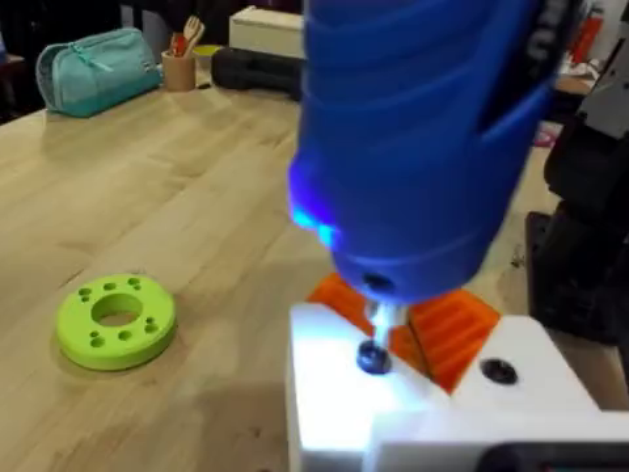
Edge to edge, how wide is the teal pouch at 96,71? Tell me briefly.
4.3 inches or so.

